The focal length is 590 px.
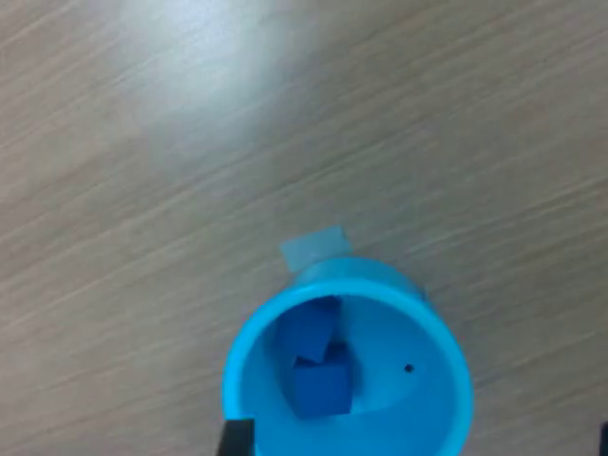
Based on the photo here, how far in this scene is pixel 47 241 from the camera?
1.026ft

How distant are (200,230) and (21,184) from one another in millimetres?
96

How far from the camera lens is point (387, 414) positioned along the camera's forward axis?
294 mm

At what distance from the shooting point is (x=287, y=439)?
10.58 inches

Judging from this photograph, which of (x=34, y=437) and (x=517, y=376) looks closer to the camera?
(x=517, y=376)

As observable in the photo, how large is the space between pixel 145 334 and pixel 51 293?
0.055 metres

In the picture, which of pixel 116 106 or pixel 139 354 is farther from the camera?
pixel 139 354

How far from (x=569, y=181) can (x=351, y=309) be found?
12.0 cm

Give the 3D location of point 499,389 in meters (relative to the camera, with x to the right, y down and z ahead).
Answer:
(0.100, 0.082, 0.303)

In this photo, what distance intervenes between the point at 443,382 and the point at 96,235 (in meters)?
0.188

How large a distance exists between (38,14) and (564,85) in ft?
0.822

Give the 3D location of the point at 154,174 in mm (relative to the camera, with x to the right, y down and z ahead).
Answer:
(-76, -27, 299)

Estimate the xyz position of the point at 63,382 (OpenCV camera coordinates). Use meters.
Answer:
(-0.134, 0.086, 0.329)

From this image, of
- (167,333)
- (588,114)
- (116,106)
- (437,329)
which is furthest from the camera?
(167,333)

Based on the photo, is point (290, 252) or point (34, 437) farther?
point (34, 437)

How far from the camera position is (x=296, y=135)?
11.32 inches

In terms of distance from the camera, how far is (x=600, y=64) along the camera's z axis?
10.53 inches

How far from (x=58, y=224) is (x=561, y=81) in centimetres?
25.7

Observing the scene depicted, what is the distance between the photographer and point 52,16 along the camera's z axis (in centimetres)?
28.8

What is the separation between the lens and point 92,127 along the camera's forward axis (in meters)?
0.297

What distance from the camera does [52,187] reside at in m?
0.306

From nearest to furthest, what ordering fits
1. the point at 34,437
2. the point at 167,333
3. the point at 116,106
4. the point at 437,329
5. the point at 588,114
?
1. the point at 437,329
2. the point at 588,114
3. the point at 116,106
4. the point at 167,333
5. the point at 34,437

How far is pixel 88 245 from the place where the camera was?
0.311m
